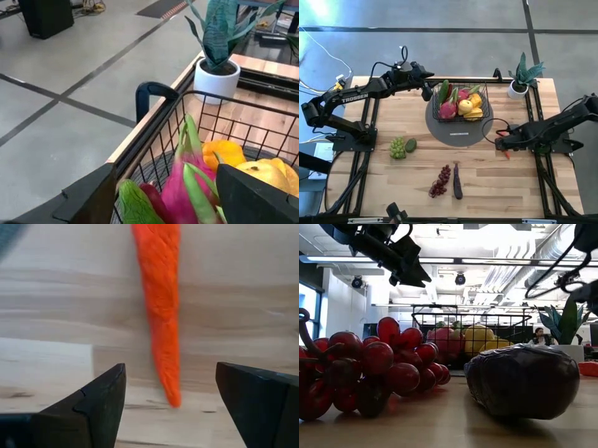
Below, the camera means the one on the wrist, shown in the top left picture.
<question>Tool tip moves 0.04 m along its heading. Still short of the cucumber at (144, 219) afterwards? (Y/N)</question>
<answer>Y.</answer>
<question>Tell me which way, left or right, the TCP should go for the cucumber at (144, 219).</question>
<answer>left</answer>
